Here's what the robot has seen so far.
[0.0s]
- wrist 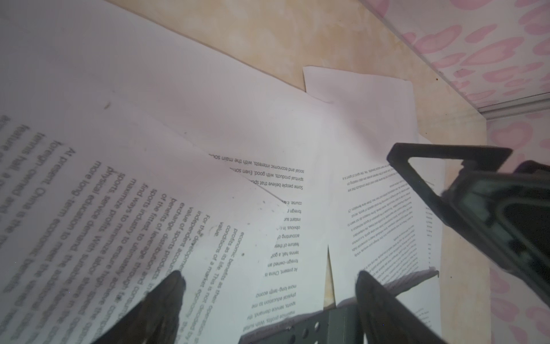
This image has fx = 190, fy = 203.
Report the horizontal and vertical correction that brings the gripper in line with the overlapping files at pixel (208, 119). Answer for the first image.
3.7 centimeters left / 6.0 centimeters up
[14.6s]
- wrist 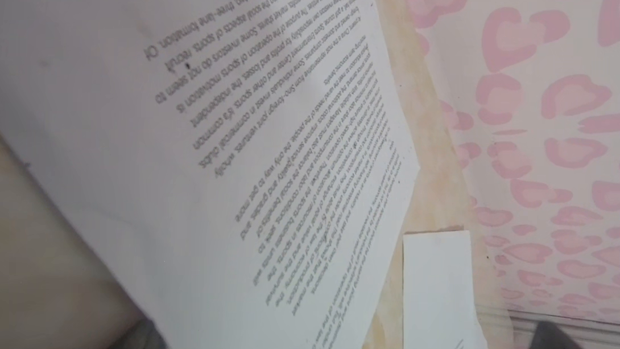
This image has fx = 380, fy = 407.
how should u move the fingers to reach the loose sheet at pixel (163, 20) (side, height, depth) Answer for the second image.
4.9 centimeters left / 6.4 centimeters up / 4.8 centimeters forward
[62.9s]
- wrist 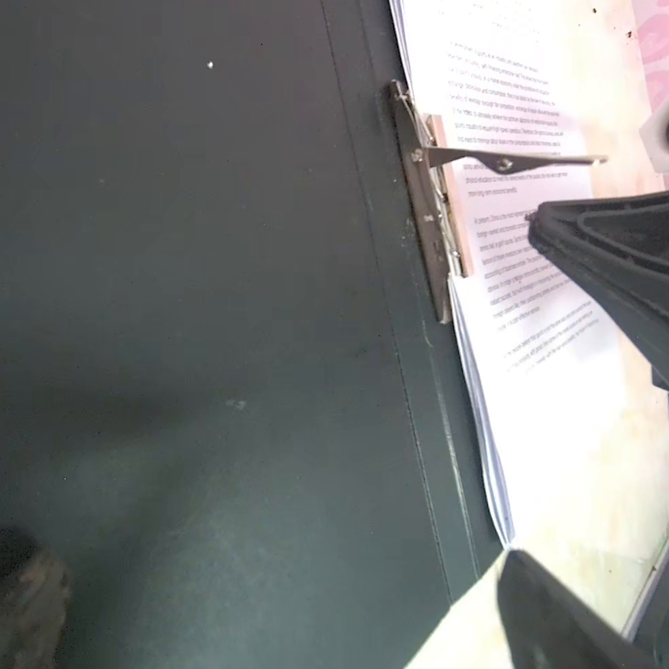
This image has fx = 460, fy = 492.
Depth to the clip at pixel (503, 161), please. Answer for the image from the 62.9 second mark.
24.9 centimeters
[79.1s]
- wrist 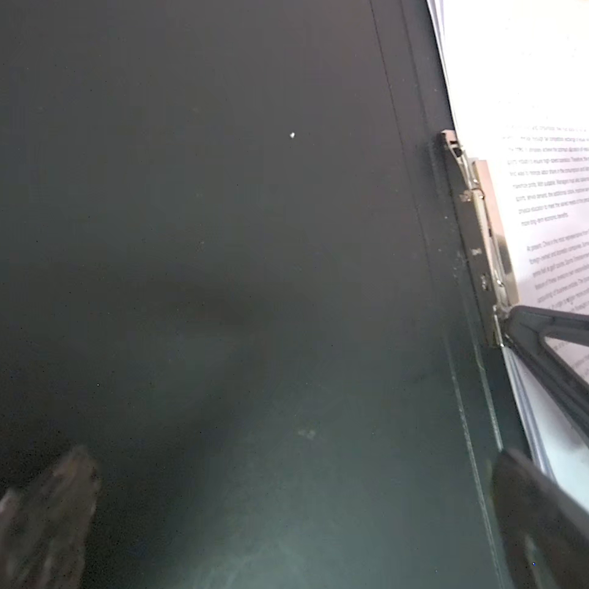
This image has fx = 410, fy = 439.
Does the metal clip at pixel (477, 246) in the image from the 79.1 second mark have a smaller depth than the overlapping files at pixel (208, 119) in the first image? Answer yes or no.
no
